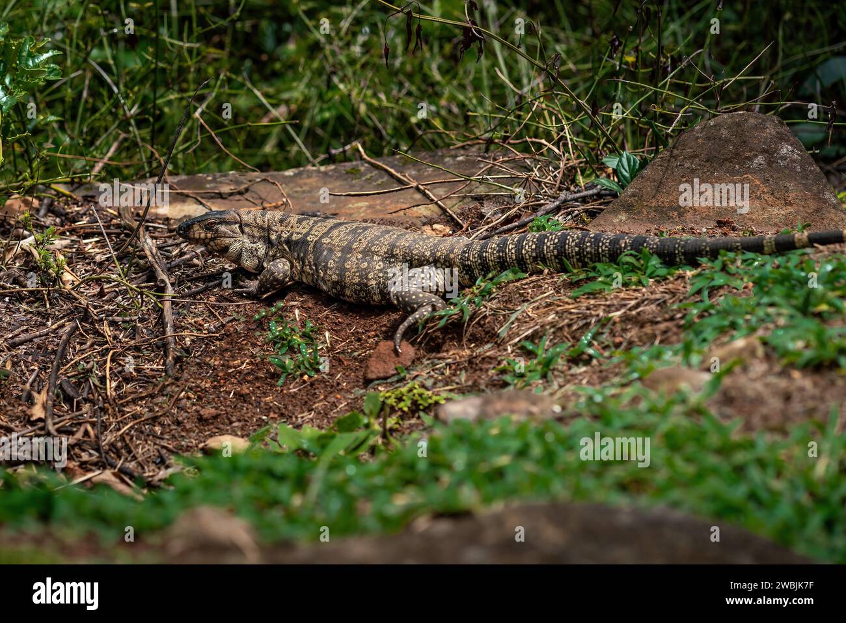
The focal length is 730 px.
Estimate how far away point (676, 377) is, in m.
3.930
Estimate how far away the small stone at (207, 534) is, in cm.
285.2
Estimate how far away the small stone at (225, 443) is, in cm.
503.5
